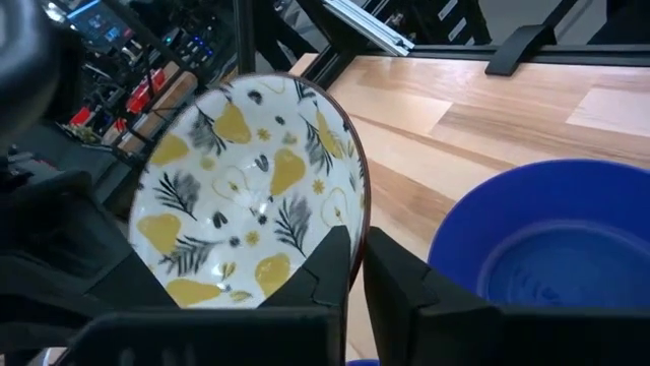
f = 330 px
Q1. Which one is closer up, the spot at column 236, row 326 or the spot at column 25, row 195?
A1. the spot at column 236, row 326

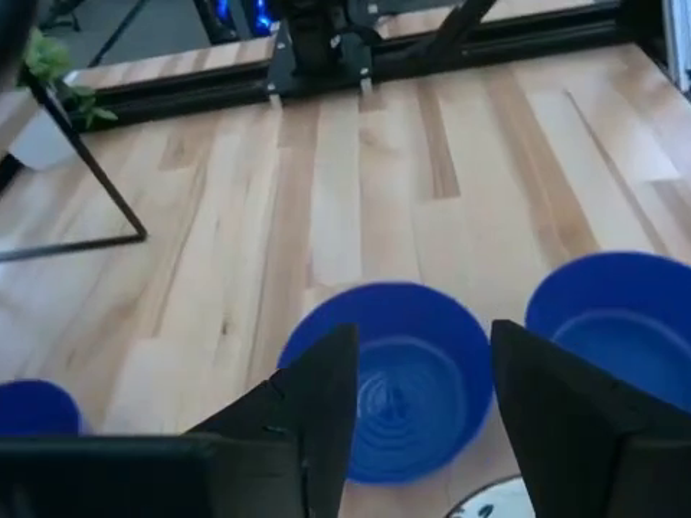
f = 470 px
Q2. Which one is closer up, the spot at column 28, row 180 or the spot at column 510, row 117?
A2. the spot at column 510, row 117

